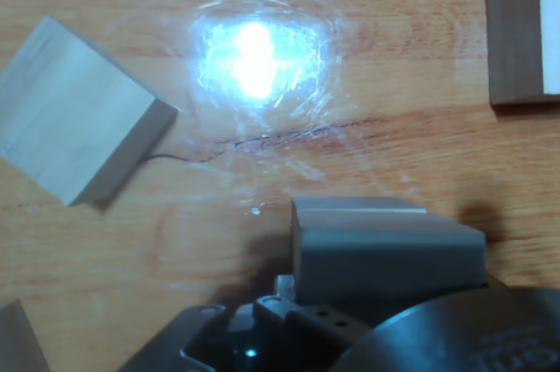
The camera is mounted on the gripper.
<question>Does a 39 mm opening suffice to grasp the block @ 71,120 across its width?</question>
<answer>no</answer>
